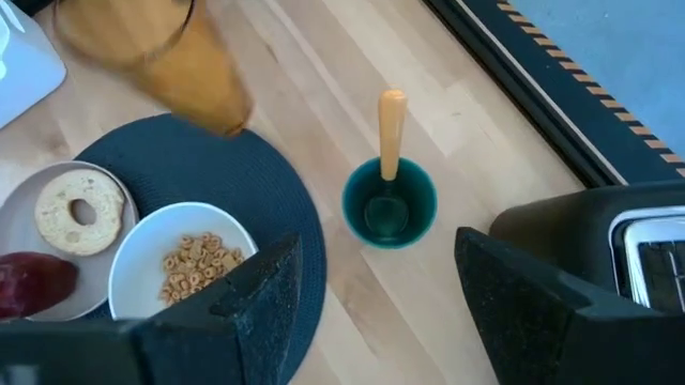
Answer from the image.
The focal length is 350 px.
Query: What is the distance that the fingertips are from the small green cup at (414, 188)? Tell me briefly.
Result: It's 21.8 cm.
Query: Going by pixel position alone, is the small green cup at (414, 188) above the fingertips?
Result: Yes.
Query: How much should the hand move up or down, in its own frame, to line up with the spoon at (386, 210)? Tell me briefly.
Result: Shift 9.5 cm down.
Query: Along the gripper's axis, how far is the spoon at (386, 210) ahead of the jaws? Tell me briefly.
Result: About 24.6 cm, forward only.
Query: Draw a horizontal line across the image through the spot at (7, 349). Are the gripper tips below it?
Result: No.
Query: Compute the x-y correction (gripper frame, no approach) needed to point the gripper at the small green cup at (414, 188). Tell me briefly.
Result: Shift 5.6 cm to the right and 5.5 cm down.
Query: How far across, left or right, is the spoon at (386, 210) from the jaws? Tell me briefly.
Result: Probably 3.8 cm to the right.
